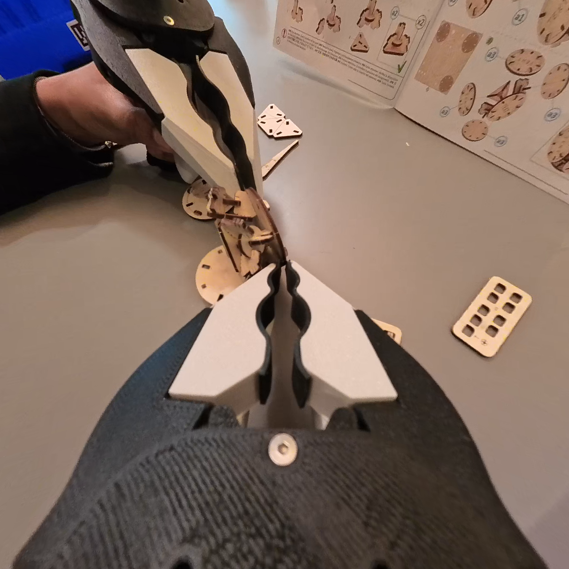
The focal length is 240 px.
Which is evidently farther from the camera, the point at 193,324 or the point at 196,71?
the point at 196,71

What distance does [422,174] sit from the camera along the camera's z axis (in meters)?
0.21

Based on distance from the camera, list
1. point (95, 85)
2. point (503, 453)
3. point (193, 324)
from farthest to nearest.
point (95, 85), point (503, 453), point (193, 324)

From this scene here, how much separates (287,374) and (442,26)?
298mm

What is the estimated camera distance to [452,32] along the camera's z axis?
19.1cm

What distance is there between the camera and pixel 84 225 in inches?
8.83

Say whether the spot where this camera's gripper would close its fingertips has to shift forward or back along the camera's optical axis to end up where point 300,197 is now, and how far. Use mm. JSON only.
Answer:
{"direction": "forward", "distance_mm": 59}

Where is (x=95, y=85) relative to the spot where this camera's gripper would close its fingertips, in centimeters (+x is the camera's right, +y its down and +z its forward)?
(-13.6, -12.9, 1.9)

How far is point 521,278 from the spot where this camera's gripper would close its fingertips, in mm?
161

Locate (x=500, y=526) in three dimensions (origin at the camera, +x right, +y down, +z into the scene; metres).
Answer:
(0.039, 0.044, 0.043)

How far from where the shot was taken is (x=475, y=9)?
6.96 inches

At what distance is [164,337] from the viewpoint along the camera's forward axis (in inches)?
6.74

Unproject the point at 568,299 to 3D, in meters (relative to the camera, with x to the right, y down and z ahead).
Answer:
(0.182, 0.010, 0.153)

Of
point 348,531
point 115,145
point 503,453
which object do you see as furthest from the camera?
point 115,145

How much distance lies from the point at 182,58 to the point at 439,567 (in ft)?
0.80

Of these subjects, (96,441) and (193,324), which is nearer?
(96,441)

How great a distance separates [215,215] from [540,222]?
9.18 inches

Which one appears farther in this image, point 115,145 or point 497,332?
point 115,145

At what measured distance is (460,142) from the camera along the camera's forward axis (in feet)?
0.70

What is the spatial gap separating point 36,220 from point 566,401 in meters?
0.43

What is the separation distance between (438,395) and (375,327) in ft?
0.09

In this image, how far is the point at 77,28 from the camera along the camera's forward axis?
327 mm

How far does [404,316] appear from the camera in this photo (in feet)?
0.53

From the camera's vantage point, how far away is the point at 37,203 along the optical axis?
245 millimetres

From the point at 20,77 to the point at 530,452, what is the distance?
439 millimetres

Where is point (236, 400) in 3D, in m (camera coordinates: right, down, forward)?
(-0.014, 0.032, 0.067)

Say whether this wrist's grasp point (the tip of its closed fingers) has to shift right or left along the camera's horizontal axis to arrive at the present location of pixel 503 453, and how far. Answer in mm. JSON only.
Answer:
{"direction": "right", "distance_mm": 115}
